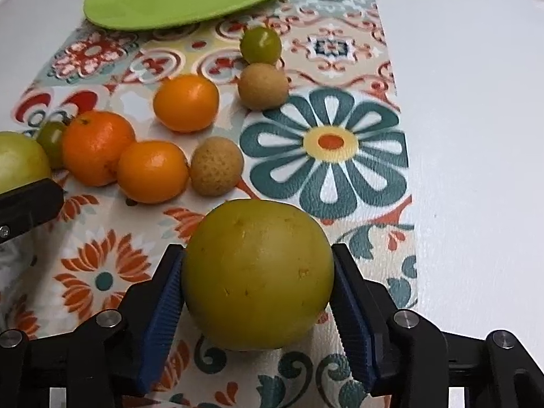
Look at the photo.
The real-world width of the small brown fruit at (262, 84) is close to 2.8 centimetres.
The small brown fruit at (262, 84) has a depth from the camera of 19.0 centimetres.
